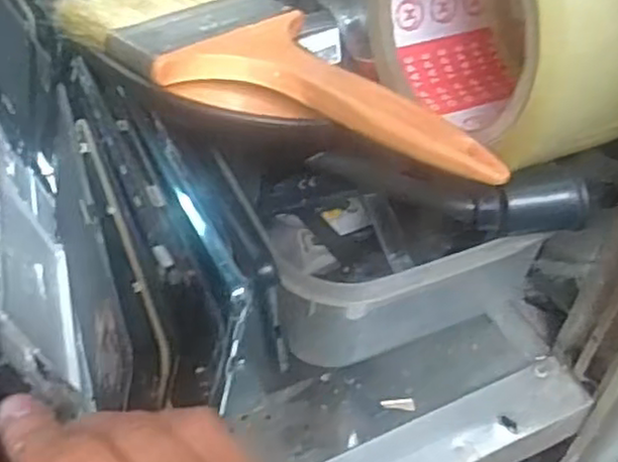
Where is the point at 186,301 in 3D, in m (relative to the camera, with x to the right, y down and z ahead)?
(-0.044, 0.025, 0.252)

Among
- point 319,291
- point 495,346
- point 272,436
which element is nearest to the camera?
point 319,291

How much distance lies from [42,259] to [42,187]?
0.178ft

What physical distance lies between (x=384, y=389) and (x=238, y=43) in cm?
15.4

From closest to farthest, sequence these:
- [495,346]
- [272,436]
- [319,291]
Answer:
[319,291], [272,436], [495,346]

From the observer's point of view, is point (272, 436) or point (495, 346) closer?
point (272, 436)

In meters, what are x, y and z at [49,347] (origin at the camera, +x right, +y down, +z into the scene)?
(-0.105, 0.047, 0.281)

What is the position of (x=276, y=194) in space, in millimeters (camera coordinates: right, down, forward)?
(-14, -16, 302)

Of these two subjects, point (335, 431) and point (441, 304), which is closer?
point (335, 431)

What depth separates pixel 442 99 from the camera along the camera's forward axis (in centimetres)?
28.9

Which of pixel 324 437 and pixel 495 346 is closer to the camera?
pixel 324 437

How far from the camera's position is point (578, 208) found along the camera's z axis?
0.251m

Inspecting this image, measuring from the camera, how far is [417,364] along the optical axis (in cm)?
30.8

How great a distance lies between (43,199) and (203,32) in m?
0.126

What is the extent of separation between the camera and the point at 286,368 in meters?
0.300

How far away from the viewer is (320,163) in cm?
28.7

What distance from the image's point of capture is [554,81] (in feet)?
0.722

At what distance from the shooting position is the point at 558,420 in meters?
0.294

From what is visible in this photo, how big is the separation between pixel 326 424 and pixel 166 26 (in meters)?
0.173

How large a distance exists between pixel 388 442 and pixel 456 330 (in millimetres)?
64

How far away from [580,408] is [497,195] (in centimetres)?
10.4

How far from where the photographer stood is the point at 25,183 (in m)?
0.337

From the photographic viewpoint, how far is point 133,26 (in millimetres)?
275
